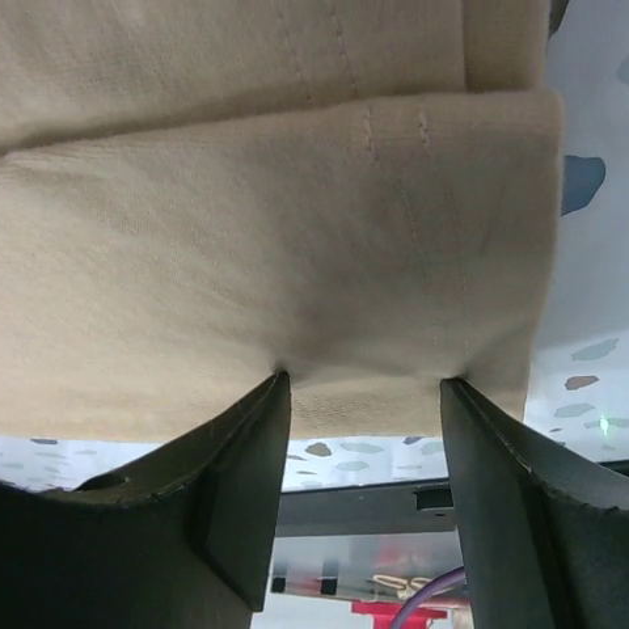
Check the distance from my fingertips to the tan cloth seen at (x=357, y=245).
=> 6.4 cm in a straight line.
